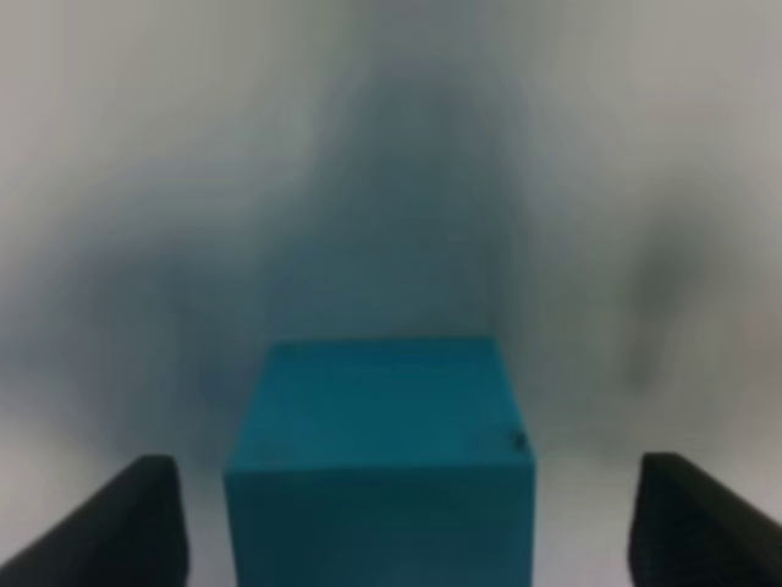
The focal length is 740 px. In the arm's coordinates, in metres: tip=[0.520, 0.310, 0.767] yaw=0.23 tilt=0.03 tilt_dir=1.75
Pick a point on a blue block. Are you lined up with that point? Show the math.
Blue block: at (381, 471)
Spot straight below the gripper: (418, 479)
Gap right in the picture ≈ -0.005 m
Gap up in the picture ≈ 0.015 m
Picture right, in the arm's axes = (cos(yaw), sin(yaw)) = (cos(0.23), sin(0.23)) = (0.974, 0.228)
Picture up, in the arm's axes = (-sin(yaw), cos(yaw)) = (-0.228, 0.974)
Move = gap right × picture right + gap up × picture up = -0.005 × (0.974, 0.228) + 0.015 × (-0.228, 0.974) = (-0.008, 0.013) m
Target = tip + move = (0.520, 0.310) + (-0.008, 0.013) = (0.512, 0.323) m
Length of the move = √((-0.008)² + 0.013²) = 0.015 m
Lined up (within 0.02 m)? 0.015 < 0.02, so yes
